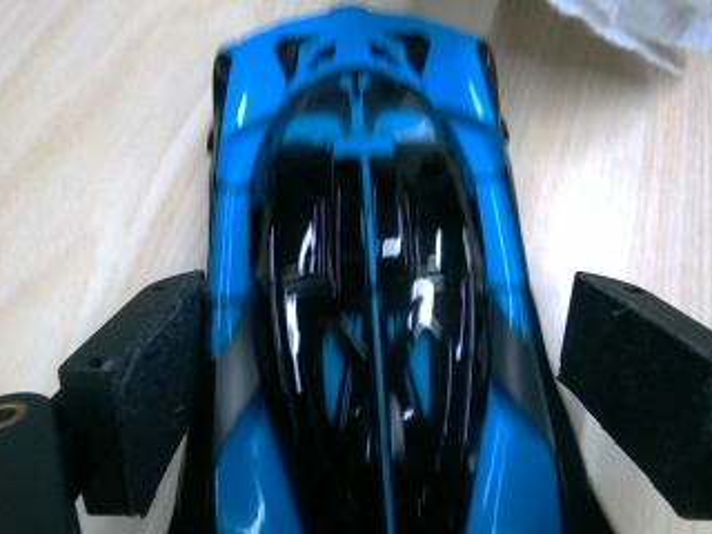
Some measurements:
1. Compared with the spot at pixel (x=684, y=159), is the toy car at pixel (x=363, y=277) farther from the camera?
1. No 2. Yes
1.
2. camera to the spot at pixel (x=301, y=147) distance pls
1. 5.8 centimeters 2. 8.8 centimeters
2.
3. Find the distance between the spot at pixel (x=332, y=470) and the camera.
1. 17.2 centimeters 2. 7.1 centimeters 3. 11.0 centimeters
2.
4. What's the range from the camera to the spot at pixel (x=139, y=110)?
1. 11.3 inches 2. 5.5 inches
2.
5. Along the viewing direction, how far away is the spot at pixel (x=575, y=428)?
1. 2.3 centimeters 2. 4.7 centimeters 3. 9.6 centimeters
3.
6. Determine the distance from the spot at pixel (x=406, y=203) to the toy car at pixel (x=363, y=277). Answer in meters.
0.015 meters
